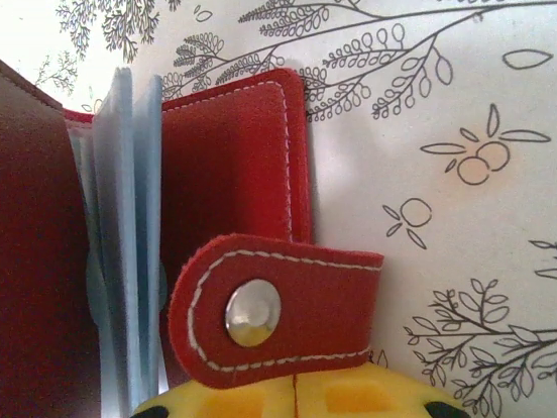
The estimated depth of the spot at (435, 158) from the camera is 70 mm.
Looking through the camera, the spot at (518, 316) is about 64 mm away.
The z-distance from the camera to the spot at (143, 263) is 87 mm.
The spot at (538, 145) has a depth from the camera of 60 mm.
